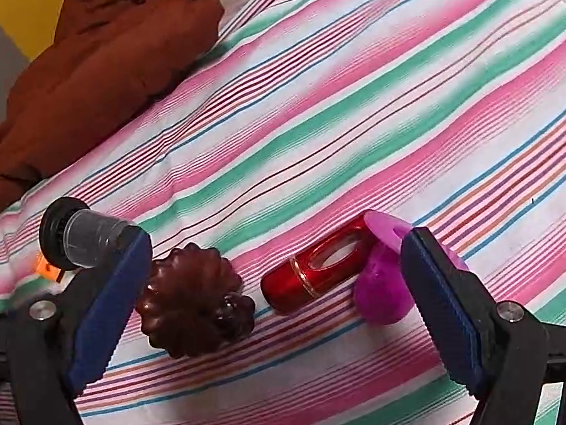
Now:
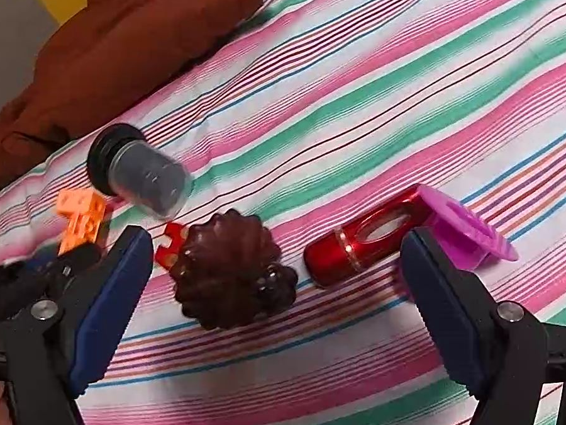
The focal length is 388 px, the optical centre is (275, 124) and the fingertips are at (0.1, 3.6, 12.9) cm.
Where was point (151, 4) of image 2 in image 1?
[113, 41]
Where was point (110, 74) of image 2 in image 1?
[76, 113]
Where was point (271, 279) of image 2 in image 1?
[228, 309]
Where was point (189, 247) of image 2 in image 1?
[151, 281]
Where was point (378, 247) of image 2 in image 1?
[331, 273]
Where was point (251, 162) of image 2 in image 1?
[212, 195]
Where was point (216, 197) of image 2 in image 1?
[180, 230]
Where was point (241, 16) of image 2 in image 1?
[198, 51]
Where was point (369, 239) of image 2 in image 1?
[323, 266]
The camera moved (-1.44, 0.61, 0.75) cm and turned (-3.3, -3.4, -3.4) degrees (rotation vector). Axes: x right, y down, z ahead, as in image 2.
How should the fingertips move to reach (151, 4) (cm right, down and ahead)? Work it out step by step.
Same point in image 1: (113, 41)
Lens distortion: too large to triangulate
Depth ≈ 32.6 cm
Right of the camera ≈ -11.1 cm
Down from the camera ≈ -10.8 cm
From the fingertips = (right, down, depth) - fingertips = (-11.1, -10.8, 32.6) - (0.1, 3.6, 12.9) = (-11.2, -14.4, 19.7) cm
Between the fingers? no
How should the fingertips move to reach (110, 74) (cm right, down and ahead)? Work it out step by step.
Same point in image 1: (76, 113)
Lens distortion: too large to triangulate
Depth ≈ 33.4 cm
Right of the camera ≈ -15.2 cm
Down from the camera ≈ -4.6 cm
From the fingertips = (right, down, depth) - fingertips = (-15.2, -4.6, 33.4) - (0.1, 3.6, 12.9) = (-15.3, -8.2, 20.5) cm
Between the fingers? no
